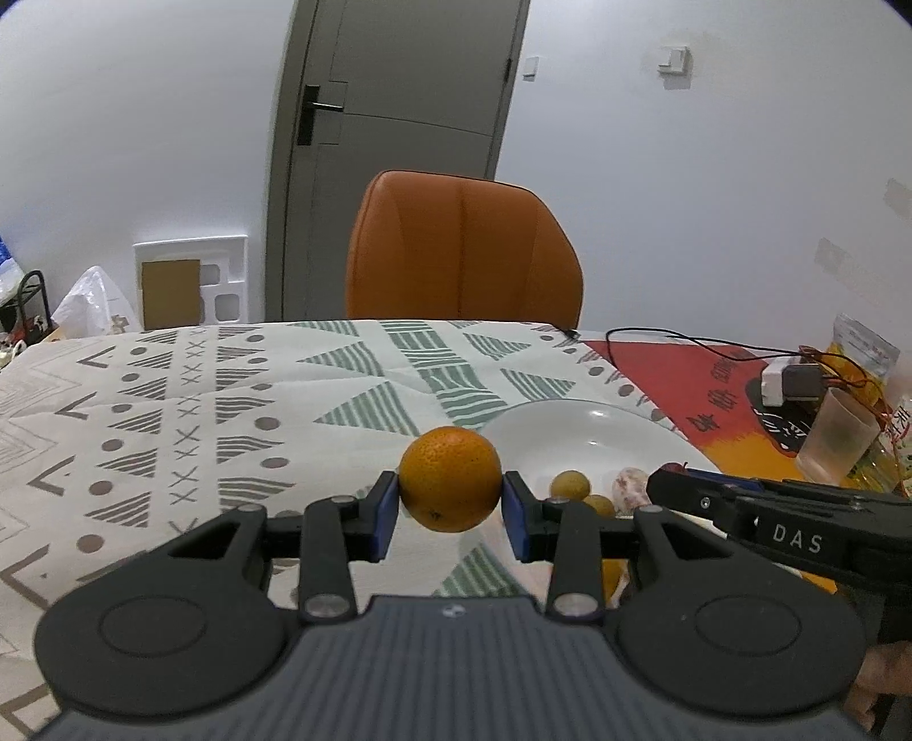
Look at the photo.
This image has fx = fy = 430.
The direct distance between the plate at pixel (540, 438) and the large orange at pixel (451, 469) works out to 175 millimetres.
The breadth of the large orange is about 36 millimetres.
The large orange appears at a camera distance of 140 millimetres.
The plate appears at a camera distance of 302 millimetres.
